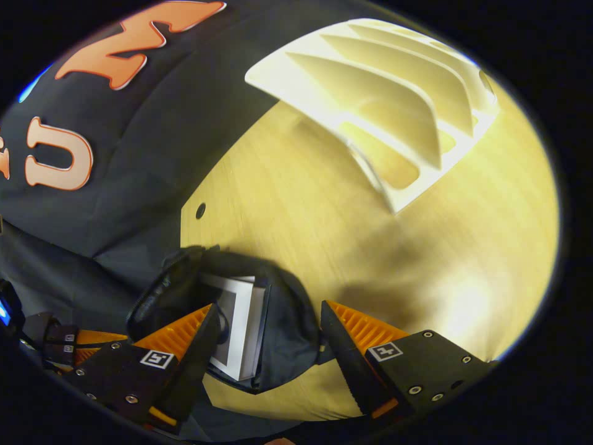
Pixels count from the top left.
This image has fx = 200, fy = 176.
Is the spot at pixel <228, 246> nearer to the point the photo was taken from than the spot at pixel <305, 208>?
no
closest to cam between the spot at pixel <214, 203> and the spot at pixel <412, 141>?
spot at pixel <412, 141>
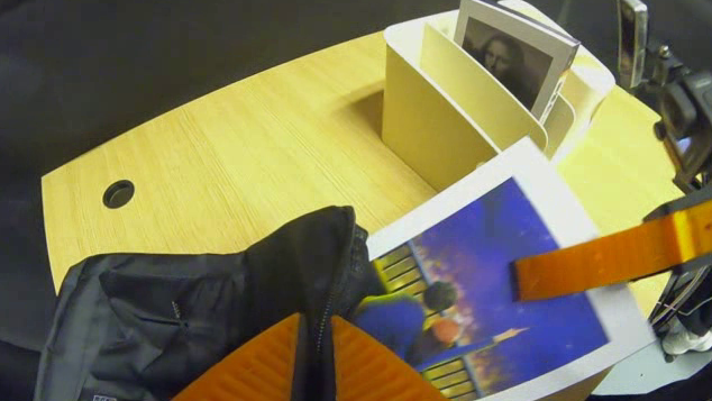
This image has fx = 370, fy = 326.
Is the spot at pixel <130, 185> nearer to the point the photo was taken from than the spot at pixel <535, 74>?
no
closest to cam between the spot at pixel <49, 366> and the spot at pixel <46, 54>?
spot at pixel <49, 366>
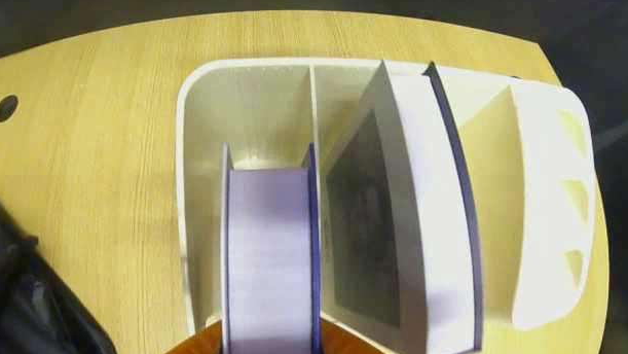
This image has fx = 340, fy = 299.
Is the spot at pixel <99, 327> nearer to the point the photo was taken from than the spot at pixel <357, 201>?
no
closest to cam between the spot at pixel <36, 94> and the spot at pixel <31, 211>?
spot at pixel <31, 211>
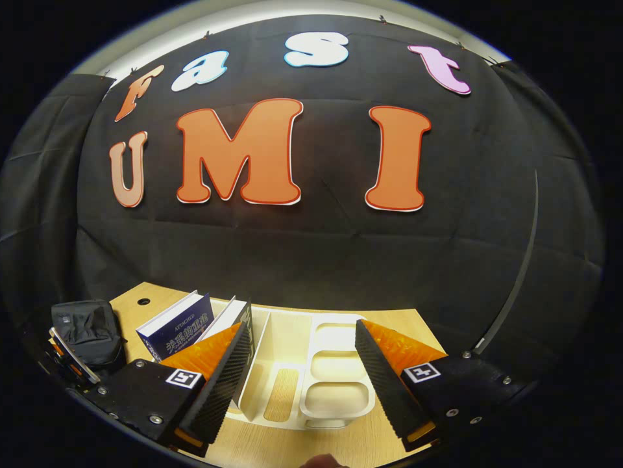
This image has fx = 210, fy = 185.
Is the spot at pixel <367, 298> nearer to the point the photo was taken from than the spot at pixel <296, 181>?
no
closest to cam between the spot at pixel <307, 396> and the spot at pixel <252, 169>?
spot at pixel <307, 396>
